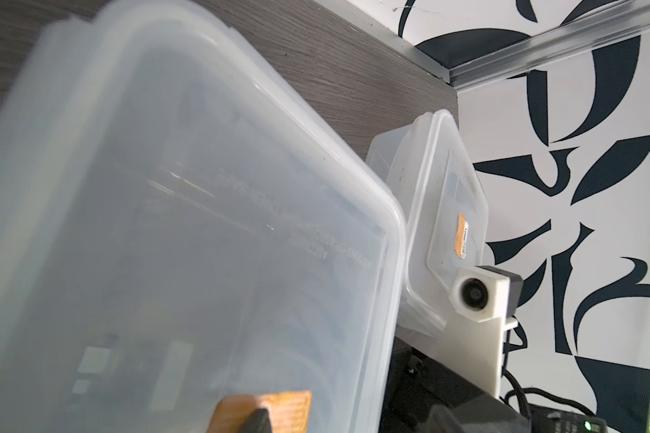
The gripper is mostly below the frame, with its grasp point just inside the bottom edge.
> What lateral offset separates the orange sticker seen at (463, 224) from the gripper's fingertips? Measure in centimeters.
Right: 12 cm.
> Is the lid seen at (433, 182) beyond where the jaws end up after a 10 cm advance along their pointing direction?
Yes.
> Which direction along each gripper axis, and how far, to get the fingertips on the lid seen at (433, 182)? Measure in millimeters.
Right: 76 mm, up: 22 mm, forward: 192 mm.
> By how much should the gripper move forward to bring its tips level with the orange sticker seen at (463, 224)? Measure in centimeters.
Approximately 22 cm.
